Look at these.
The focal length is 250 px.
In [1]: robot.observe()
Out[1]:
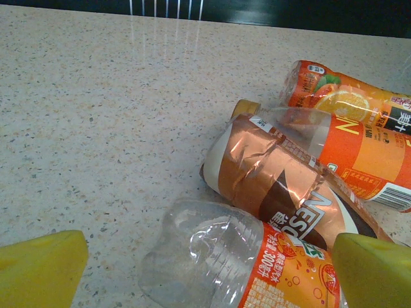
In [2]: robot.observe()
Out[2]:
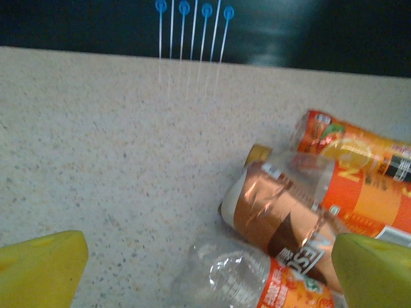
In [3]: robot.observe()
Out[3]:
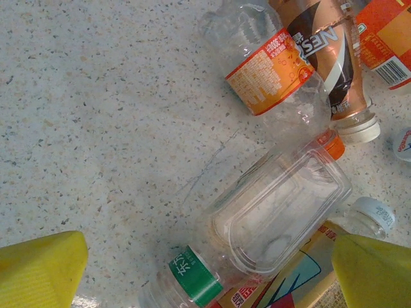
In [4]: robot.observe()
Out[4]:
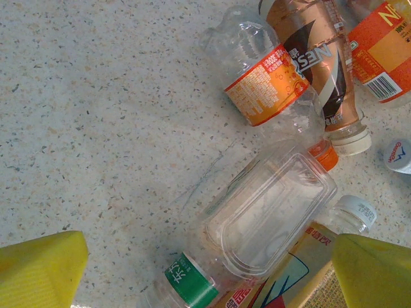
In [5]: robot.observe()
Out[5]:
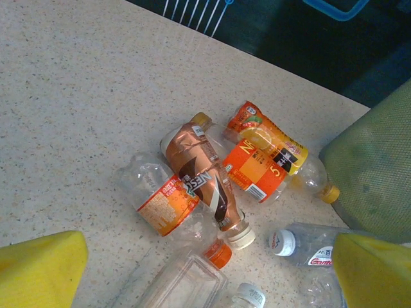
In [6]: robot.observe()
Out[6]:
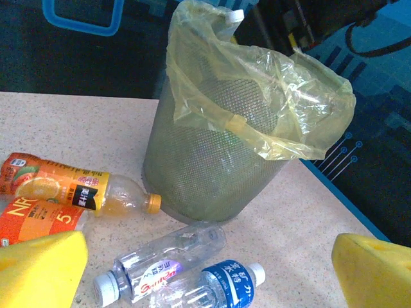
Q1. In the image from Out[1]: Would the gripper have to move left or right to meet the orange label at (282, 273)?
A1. right

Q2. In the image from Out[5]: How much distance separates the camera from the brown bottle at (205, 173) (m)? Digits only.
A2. 0.292

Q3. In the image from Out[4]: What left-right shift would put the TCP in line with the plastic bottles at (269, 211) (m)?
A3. right by 0.041

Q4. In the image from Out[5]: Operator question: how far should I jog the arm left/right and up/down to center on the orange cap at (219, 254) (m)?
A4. right by 0.012, then down by 0.150

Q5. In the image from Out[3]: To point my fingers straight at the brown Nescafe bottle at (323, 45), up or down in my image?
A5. up

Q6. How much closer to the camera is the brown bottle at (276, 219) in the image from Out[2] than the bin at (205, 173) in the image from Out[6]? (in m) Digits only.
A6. 0.169

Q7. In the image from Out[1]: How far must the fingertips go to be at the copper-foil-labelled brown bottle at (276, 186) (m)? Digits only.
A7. 0.065

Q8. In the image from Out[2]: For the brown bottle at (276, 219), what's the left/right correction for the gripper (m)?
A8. right by 0.046

